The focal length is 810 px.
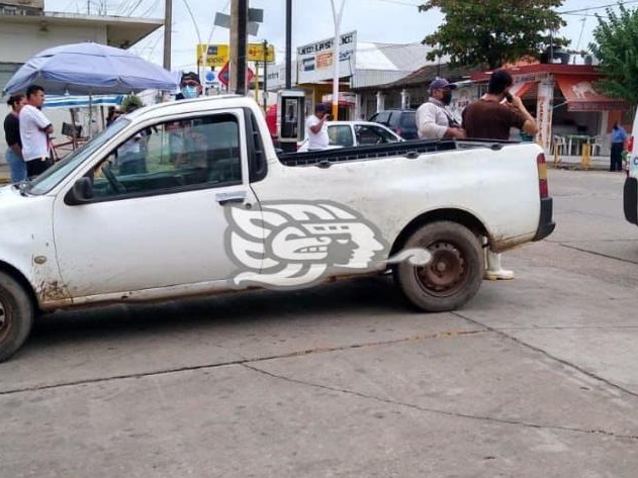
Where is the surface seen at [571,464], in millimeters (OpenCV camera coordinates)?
(1169, 1043, 3743)

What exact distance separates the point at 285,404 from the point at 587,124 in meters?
34.5

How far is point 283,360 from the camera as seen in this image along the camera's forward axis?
539cm

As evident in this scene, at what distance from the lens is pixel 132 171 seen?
580cm

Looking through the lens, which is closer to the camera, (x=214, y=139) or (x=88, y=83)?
(x=214, y=139)

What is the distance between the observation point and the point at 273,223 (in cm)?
599

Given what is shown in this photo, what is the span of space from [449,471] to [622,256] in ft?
21.2

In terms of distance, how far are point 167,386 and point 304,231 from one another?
1.69 meters

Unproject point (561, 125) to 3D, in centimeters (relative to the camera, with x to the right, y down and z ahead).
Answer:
(1093, -510, 3656)

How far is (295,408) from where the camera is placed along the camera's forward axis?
14.8 ft

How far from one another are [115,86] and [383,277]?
7.69 m

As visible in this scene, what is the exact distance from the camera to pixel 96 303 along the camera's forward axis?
581cm

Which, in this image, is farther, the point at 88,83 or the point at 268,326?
the point at 88,83

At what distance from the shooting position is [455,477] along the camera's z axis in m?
3.64

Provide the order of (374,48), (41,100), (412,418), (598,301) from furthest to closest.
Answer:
(374,48)
(41,100)
(598,301)
(412,418)

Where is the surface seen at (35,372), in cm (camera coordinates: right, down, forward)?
(-186, 88, 534)

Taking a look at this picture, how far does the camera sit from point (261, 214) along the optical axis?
19.6ft

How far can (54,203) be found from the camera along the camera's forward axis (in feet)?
18.3

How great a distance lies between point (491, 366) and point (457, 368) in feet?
0.73

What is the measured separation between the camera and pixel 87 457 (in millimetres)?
3955

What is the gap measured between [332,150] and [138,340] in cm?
244

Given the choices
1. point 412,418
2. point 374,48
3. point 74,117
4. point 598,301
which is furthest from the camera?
point 374,48

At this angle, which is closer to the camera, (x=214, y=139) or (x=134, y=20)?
(x=214, y=139)
